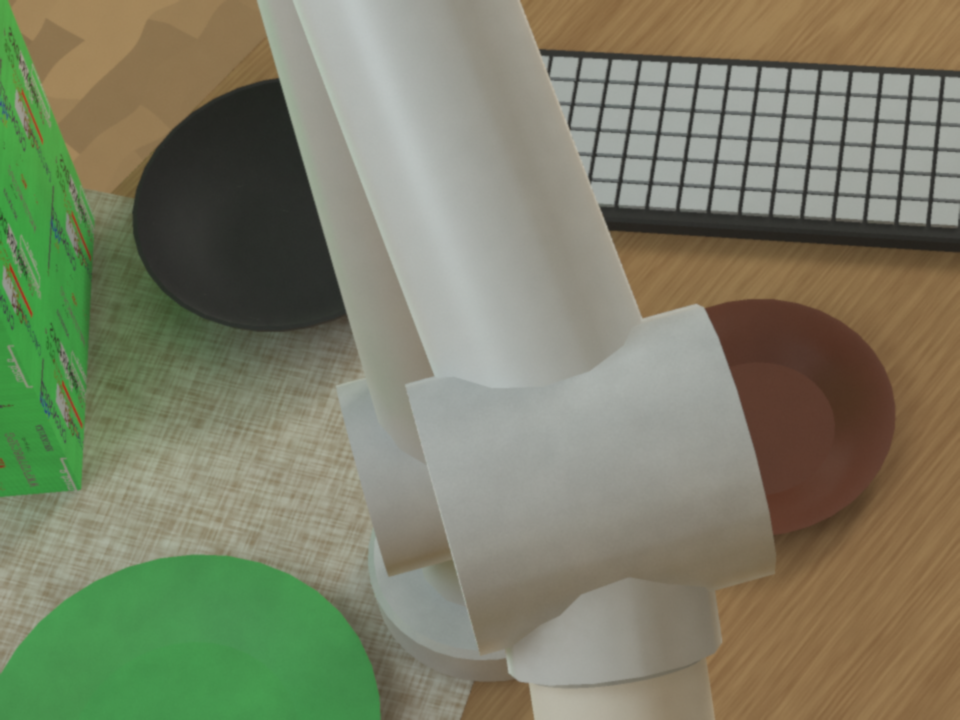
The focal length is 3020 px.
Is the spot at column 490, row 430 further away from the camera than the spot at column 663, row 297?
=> No.
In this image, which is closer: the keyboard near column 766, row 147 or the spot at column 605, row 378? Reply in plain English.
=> Closer: the spot at column 605, row 378
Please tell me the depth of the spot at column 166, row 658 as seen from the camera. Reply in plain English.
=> I'd say 1.74 m.
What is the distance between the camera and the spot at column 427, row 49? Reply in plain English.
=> The camera is 1.13 m from the spot at column 427, row 49.
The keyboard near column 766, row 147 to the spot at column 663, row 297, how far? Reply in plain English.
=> roughly 0.12 m
